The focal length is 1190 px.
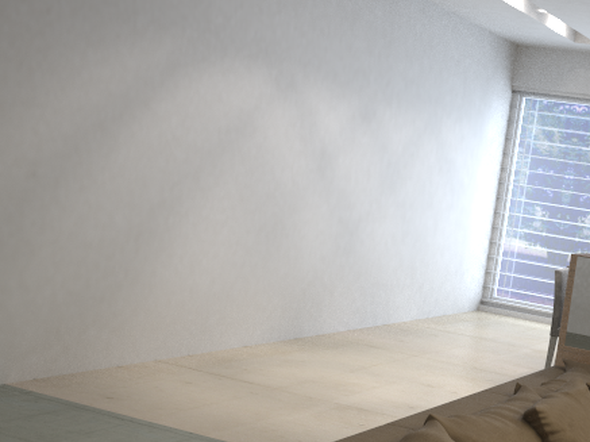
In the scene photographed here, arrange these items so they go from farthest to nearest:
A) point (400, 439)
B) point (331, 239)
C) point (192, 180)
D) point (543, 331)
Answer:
1. point (543, 331)
2. point (331, 239)
3. point (192, 180)
4. point (400, 439)

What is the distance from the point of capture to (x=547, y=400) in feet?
9.96

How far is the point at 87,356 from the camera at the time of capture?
19.9ft

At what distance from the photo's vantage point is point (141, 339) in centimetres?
644

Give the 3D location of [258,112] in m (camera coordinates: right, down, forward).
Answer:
(-0.21, -0.64, 7.09)

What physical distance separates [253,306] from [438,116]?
2859 mm

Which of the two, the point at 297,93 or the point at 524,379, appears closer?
the point at 524,379

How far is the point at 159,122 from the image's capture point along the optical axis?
20.5 feet

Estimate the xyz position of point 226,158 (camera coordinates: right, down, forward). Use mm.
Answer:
(-384, -355, 6867)

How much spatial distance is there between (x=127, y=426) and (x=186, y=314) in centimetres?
173

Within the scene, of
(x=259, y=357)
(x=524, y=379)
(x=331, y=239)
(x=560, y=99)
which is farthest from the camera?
(x=560, y=99)

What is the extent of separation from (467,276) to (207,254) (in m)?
4.35

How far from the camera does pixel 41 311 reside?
5710 millimetres

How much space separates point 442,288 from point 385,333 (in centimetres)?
155

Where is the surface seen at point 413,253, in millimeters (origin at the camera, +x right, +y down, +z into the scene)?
(949, 259, 9504)

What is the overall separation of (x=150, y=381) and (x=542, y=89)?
19.7ft

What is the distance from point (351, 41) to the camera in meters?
7.99

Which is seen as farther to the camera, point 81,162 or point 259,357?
point 259,357

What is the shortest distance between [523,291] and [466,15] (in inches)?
114

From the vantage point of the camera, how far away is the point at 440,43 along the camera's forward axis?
9.33 metres

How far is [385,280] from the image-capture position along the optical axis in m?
9.10

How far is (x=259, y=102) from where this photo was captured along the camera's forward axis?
23.3ft
